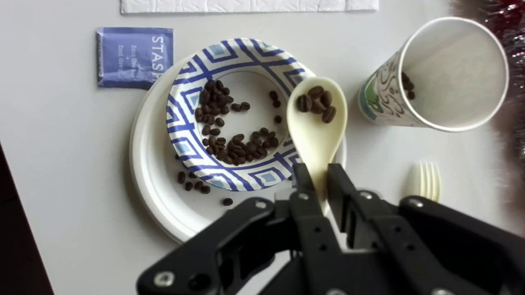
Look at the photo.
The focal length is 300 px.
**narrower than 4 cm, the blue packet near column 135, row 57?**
No

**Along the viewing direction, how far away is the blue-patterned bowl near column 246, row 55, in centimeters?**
Close to 30.3 cm.

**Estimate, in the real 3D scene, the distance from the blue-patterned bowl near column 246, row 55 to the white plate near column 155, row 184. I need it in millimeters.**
~162 mm

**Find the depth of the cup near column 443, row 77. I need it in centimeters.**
About 29.5 cm from the camera.

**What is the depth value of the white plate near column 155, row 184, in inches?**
About 12.3 in.

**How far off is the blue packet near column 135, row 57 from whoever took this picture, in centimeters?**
It's roughly 31.4 cm from the lens.

